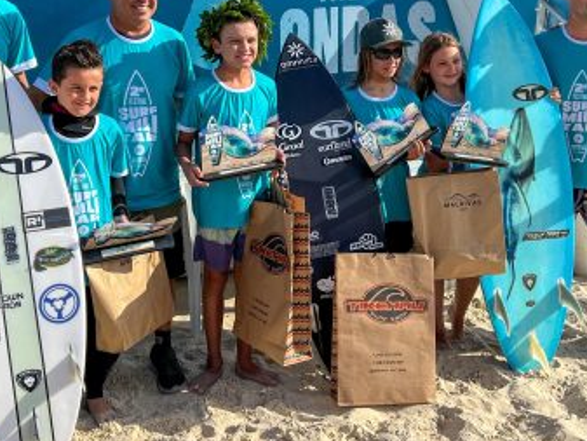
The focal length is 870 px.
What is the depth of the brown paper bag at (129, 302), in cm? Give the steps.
Endpoints: (106, 260), (120, 354)
Physical size: about 30.3 cm
Apparent size = sqrt((120 - 106)^2 + (354 - 260)^2) = 95 px
Depth = focal length * physical size / apparent size = 870 * 30.3 / 95 = 277.5 cm
